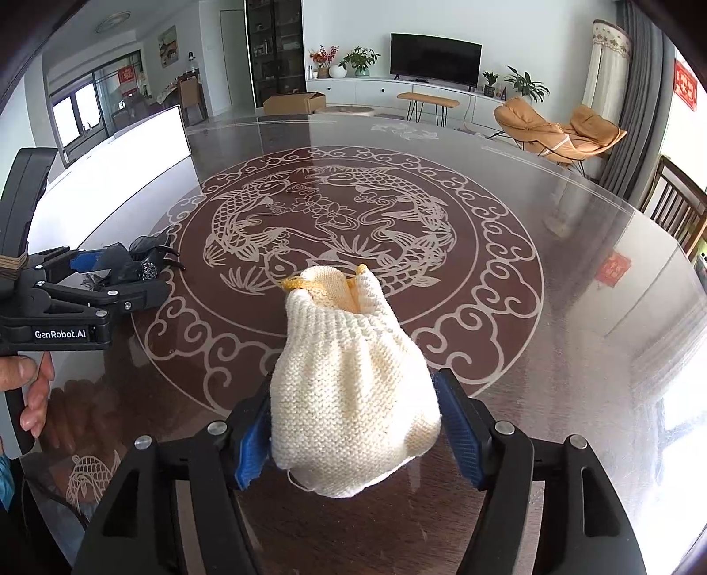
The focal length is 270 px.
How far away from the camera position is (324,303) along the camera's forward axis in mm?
124

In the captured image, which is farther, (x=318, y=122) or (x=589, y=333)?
(x=318, y=122)

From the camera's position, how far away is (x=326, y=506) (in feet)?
0.304

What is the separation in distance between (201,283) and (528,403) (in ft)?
0.723

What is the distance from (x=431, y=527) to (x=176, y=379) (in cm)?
15.2

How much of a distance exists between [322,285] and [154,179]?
420 millimetres

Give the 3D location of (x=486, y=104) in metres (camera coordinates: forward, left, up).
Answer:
(1.799, -1.177, 1.832)

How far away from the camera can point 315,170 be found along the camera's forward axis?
276mm

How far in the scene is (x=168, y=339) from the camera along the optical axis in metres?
0.143

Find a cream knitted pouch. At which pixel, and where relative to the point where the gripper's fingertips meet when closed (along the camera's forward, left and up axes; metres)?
(349, 398), offset (-0.047, 0.004, 0.007)

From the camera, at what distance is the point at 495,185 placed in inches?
10.41

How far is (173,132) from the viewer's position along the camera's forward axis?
31.5cm

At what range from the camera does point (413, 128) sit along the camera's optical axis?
0.399 metres

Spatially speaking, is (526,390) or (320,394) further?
(526,390)

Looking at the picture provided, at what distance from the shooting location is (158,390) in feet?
0.399

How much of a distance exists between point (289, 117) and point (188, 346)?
0.539 metres

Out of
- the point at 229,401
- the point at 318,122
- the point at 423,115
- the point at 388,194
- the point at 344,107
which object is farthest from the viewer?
the point at 344,107

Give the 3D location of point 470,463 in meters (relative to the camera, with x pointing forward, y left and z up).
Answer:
(0.067, -0.034, -0.048)
